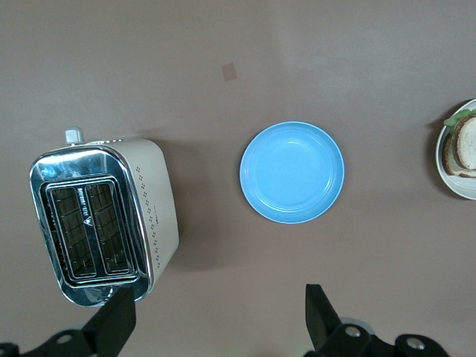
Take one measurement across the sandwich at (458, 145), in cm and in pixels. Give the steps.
Actual span ≈ 12.0 cm
Edges: (458, 112), (458, 175)
Apparent span = 175 - 112 = 63 px
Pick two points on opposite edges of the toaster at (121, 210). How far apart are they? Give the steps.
Actual span ≈ 21.6 cm
Edges: (40, 226), (173, 200)
Apparent span = √((173 - 40)² + (226 - 200)²) = 136 px
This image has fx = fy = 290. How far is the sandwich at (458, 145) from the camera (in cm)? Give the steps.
Depth = focal length × actual span / apparent span = 290 × 12.0 / 63 = 55.2 cm
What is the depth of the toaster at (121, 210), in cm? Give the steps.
Depth = focal length × actual span / apparent span = 290 × 21.6 / 136 = 46.1 cm
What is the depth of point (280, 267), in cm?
61.5
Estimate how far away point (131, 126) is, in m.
0.568
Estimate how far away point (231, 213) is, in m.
0.595
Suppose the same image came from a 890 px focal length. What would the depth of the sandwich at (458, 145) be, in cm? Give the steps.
Depth = focal length × actual span / apparent span = 890 × 12.0 / 63 = 169.5 cm
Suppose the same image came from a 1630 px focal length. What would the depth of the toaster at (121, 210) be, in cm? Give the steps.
Depth = focal length × actual span / apparent span = 1630 × 21.6 / 136 = 258.9 cm
